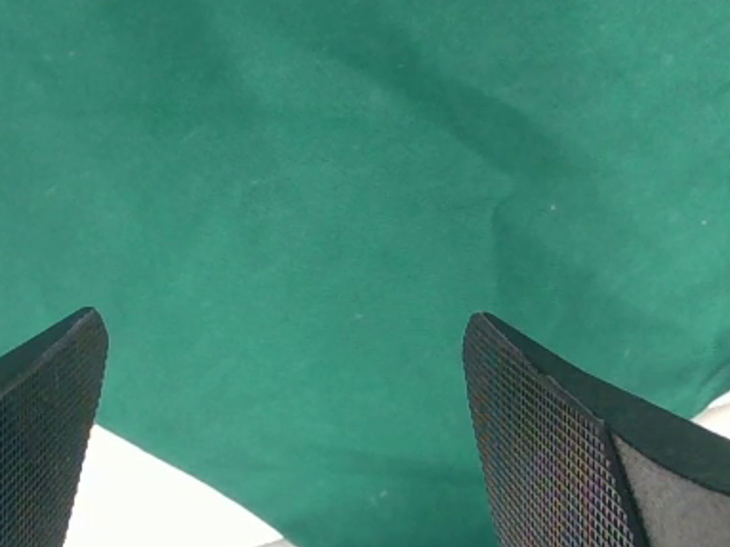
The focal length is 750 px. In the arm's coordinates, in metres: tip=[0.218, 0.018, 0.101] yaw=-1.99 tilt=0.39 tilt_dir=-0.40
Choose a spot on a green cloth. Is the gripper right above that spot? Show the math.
Green cloth: at (296, 65)
Going straight down, the gripper lands at: (289, 160)
Offset right in the picture: about 0.001 m
Offset up in the picture: about 0.029 m
Picture right, in the arm's axes = (cos(yaw), sin(yaw)) = (cos(-1.99), sin(-1.99)) = (-0.407, -0.913)
Picture up, in the arm's axes = (-sin(yaw), cos(yaw)) = (0.913, -0.407)
Move = offset right * picture right + offset up * picture up = 0.001 * (-0.407, -0.913) + 0.029 * (0.913, -0.407) = (0.026, -0.013) m
Goal = tip + move = (0.218, 0.018) + (0.026, -0.013) = (0.244, 0.005) m
Distance to move = sqrt(0.026^2 + (-0.013)^2) = 0.029 m
Lined up (within 0.02 m)? 0.029 >= 0.02, so no
